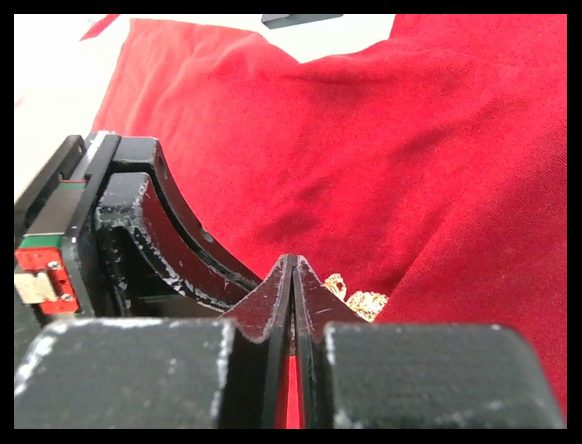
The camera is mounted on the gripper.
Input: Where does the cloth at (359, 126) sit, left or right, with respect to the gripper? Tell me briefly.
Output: right
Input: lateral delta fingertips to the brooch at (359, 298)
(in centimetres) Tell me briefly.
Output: 3.3 cm right.
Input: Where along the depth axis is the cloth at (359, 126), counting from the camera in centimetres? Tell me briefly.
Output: About 18.4 cm from the camera.
